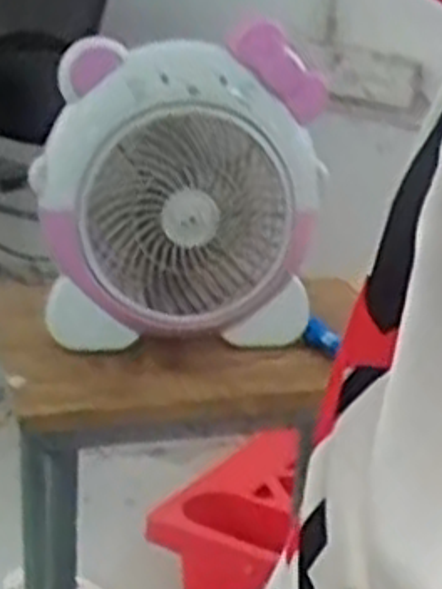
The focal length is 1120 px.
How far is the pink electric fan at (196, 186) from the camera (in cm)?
100.5
